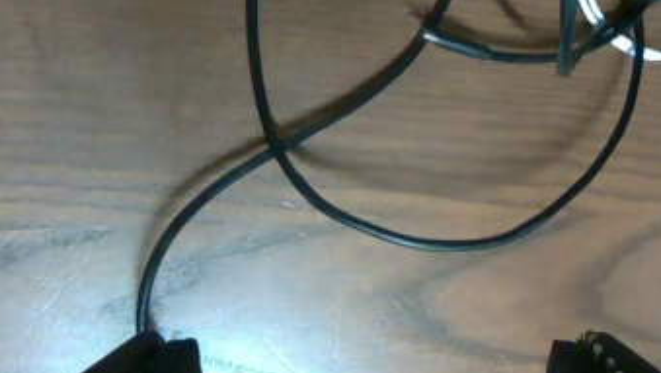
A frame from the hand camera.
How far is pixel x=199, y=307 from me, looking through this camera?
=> 0.266 m
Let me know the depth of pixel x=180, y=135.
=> 0.258 m
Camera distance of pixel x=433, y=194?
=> 0.286 m
